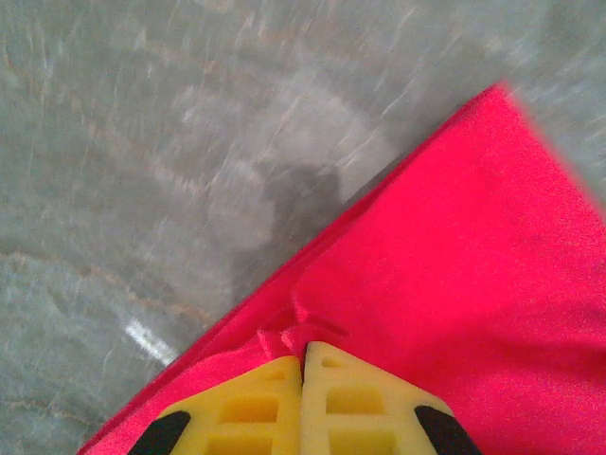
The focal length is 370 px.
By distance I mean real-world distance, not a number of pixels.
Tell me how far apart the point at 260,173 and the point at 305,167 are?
16 mm

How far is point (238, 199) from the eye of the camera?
0.447 ft

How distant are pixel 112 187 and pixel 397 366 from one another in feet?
0.41

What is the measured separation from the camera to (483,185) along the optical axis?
13.2 centimetres

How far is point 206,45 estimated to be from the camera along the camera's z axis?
0.430 feet

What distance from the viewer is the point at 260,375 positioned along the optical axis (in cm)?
7.8

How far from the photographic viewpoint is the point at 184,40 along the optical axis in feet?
0.43

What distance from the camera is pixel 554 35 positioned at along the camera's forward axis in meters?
0.13

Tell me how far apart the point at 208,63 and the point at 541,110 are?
0.12m

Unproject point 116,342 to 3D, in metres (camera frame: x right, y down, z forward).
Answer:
(-0.070, 0.044, 0.142)

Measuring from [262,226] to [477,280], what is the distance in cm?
8.1

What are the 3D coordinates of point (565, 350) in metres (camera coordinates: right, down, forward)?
(0.098, 0.045, 0.135)

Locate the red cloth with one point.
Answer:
(301,334)

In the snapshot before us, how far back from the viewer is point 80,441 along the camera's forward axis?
0.481 ft

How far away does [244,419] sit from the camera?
73mm
